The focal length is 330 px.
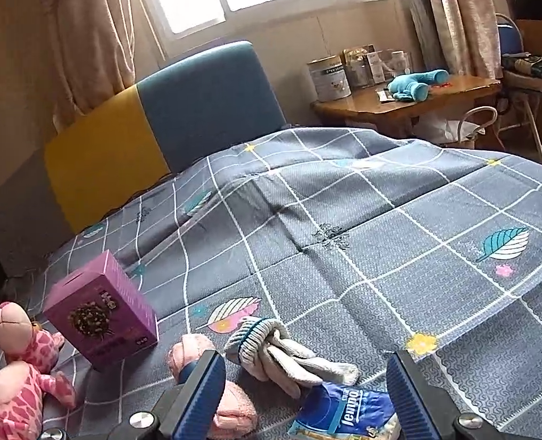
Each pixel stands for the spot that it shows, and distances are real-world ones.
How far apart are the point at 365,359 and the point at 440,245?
0.550 feet

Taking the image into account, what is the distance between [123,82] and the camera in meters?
0.959

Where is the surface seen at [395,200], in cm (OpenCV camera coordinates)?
(17.4, -3.1, 43.9)

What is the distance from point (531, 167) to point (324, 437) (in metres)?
0.496

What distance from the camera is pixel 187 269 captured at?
49.9cm

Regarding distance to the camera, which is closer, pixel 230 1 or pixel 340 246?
pixel 340 246

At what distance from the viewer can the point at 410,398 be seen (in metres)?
0.079

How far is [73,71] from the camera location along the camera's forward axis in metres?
0.885

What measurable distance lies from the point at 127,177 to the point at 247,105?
41.0cm

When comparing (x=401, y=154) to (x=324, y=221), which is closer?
(x=324, y=221)

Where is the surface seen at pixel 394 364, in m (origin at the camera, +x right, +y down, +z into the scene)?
(0.042, 0.049, 0.098)

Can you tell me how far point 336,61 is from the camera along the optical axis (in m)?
1.091

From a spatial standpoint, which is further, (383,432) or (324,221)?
(324,221)

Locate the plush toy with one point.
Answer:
[14, 391]

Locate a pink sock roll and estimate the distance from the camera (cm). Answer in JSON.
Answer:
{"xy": [232, 407], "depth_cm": 21.9}

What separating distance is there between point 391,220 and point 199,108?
0.709 m

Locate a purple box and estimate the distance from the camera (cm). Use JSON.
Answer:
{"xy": [99, 311], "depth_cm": 32.8}

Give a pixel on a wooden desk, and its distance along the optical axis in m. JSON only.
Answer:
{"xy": [408, 109], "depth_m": 0.782}

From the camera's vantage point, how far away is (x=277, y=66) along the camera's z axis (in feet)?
3.891

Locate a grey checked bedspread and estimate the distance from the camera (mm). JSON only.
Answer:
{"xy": [498, 237], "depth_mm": 307}

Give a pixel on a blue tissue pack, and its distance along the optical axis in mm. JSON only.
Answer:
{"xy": [349, 417], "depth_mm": 184}

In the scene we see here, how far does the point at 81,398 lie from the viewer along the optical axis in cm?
31.9

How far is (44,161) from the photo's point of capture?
872 millimetres
